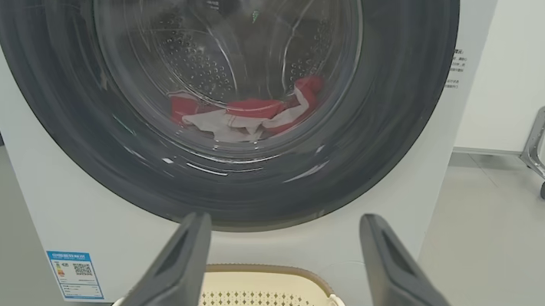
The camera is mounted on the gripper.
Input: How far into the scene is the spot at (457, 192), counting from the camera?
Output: 1014 mm, roughly.
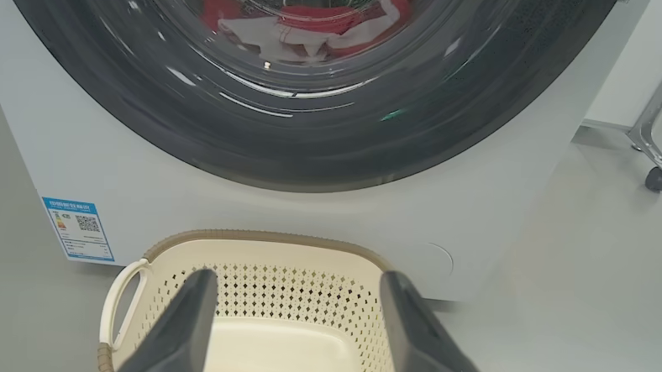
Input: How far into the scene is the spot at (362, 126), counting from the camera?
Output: 389 mm, roughly.
